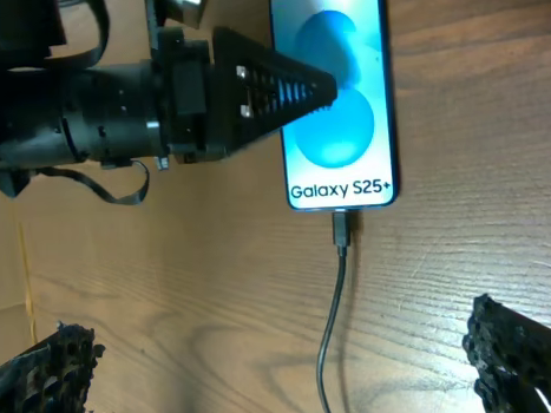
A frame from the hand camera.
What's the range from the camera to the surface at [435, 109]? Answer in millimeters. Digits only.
229

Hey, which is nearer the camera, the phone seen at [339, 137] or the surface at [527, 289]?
surface at [527, 289]

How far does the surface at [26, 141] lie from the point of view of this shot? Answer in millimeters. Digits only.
201

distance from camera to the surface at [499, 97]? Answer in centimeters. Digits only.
20.7

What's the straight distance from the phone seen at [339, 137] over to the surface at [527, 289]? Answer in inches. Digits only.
5.5

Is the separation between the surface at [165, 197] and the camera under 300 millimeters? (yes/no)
no

